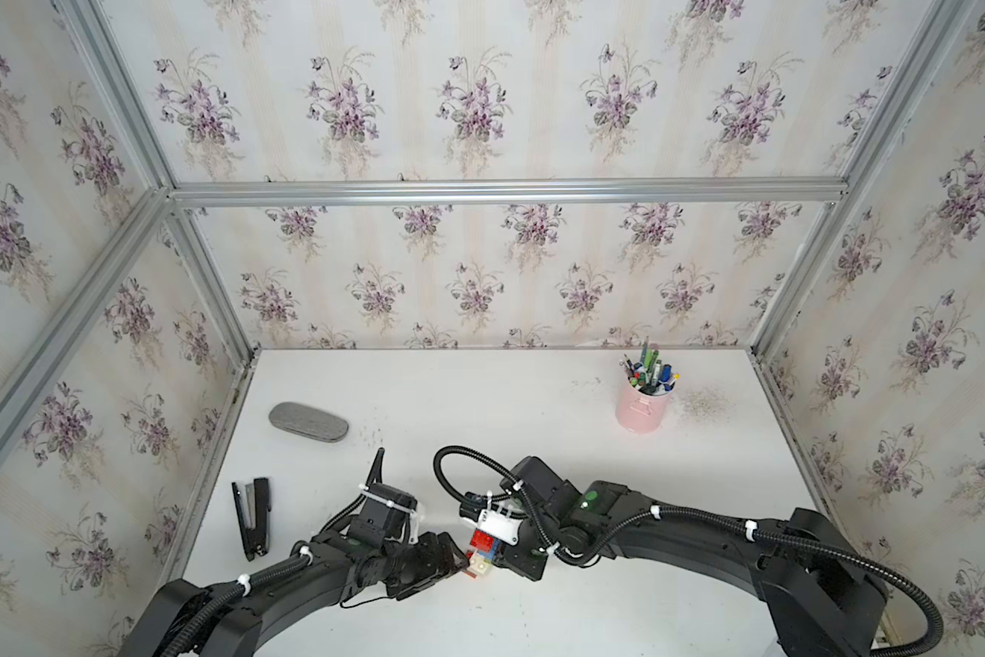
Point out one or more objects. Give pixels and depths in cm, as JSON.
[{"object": "pens in cup", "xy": [648, 375], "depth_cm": 105.8}, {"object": "black stapler", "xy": [254, 508], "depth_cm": 94.4}, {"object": "grey oval eraser", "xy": [307, 420], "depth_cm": 104.7}, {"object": "pink pen cup", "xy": [638, 410], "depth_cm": 102.4}]
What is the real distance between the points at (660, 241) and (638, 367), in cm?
26.0
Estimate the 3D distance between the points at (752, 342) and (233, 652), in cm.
120.6
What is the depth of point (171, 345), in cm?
99.4
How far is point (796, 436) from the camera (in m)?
1.138
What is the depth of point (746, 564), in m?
0.481
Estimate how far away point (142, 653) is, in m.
0.435
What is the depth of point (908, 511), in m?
0.873
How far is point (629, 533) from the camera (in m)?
0.576
